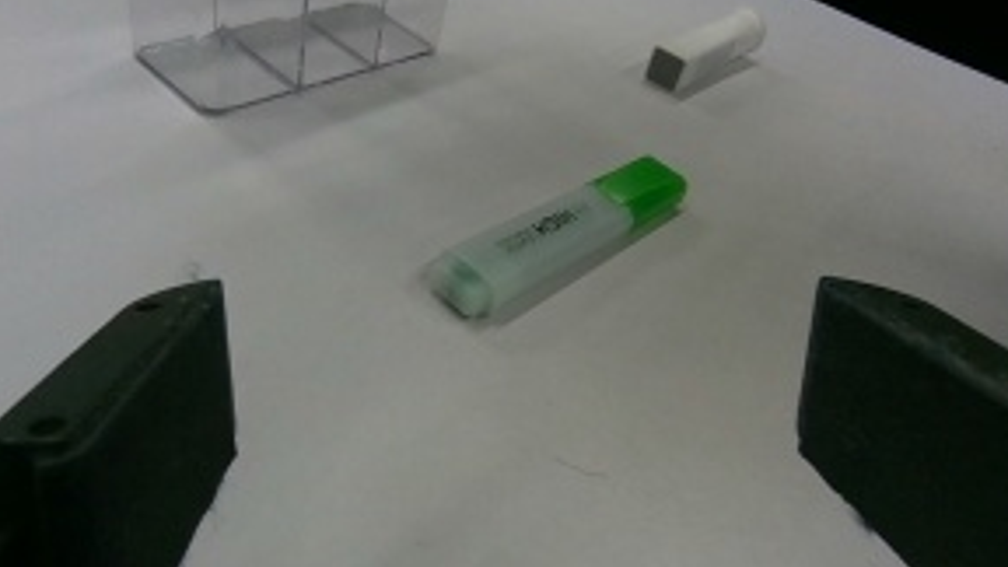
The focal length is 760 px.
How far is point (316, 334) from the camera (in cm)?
21.7
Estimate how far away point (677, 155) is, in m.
0.336
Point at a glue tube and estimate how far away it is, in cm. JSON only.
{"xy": [537, 243], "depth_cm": 24.6}
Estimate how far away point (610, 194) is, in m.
0.277
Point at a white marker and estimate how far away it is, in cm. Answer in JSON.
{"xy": [719, 43], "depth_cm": 38.9}
